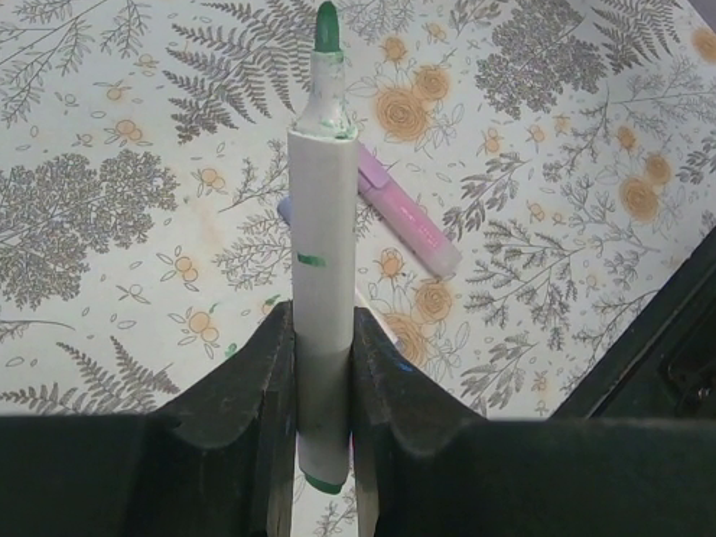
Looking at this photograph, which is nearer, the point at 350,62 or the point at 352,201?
the point at 352,201

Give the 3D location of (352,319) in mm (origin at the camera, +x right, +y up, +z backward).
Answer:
(-1, -11, -120)

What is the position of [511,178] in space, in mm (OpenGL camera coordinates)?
(118, 70, -441)

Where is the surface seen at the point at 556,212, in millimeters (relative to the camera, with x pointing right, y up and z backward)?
(155, 44, -448)

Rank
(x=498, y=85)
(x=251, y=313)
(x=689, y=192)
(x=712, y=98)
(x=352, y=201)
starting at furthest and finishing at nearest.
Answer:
(x=712, y=98) → (x=689, y=192) → (x=498, y=85) → (x=251, y=313) → (x=352, y=201)

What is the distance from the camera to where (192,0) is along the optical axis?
38.4cm

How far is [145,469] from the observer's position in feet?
0.114

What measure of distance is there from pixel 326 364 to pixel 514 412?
30.6cm

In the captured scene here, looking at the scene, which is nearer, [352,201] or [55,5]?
[352,201]

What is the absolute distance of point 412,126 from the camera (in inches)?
16.58

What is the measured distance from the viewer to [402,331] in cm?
37.8

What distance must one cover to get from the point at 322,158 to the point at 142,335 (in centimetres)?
26.1

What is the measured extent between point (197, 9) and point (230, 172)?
0.407ft

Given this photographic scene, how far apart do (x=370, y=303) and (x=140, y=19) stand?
0.805ft

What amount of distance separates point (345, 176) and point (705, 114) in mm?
567

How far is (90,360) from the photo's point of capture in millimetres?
308

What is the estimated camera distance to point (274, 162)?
376 millimetres

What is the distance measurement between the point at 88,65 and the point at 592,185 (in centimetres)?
38.8

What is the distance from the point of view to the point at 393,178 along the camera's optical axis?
1.327ft

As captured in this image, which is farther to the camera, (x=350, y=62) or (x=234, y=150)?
(x=350, y=62)

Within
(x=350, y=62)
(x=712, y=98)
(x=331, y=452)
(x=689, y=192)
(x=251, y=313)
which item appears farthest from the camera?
(x=712, y=98)

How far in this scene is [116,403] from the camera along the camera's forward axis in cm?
30.8

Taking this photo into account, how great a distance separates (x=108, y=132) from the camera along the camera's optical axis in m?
0.342
